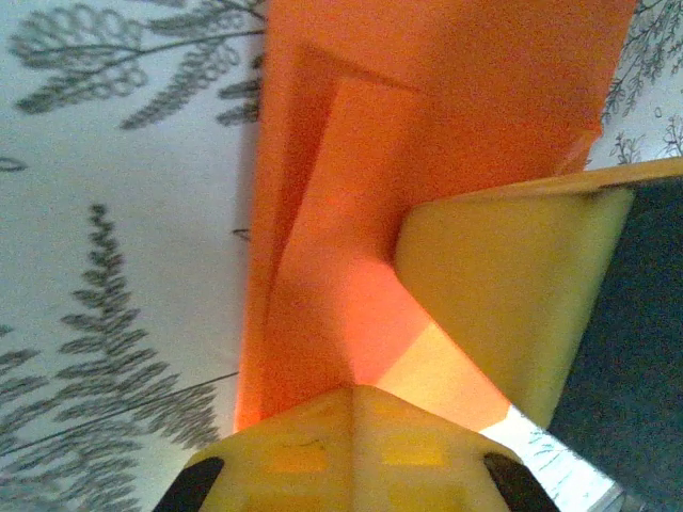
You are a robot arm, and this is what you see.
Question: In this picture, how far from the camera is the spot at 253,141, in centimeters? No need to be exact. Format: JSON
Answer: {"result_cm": 6}

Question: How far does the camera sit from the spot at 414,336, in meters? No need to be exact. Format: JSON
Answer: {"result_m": 0.10}

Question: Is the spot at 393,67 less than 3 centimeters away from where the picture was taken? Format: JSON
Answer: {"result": false}

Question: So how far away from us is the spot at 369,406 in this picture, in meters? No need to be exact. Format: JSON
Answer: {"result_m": 0.08}

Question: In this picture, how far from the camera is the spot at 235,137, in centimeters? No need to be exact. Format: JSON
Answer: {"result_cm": 6}

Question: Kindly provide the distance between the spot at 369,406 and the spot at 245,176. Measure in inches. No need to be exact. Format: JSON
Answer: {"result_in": 2}

